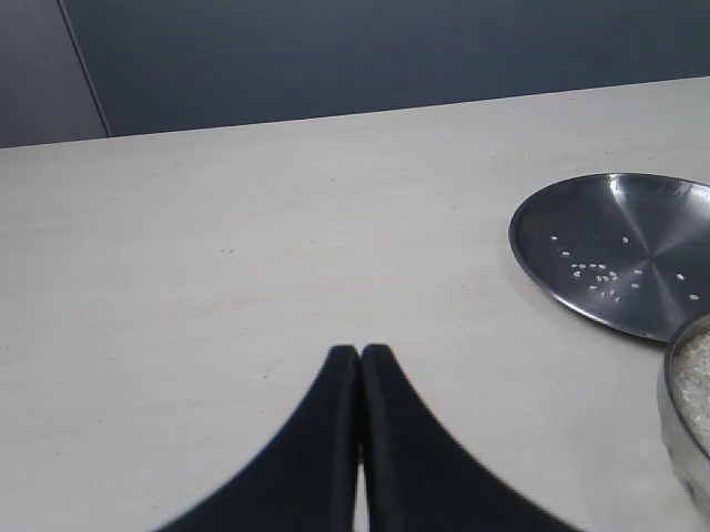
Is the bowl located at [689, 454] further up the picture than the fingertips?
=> no
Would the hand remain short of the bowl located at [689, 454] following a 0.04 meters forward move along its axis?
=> yes
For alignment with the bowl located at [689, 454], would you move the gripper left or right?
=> right
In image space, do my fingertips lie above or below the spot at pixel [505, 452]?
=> above
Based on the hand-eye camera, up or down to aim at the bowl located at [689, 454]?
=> down
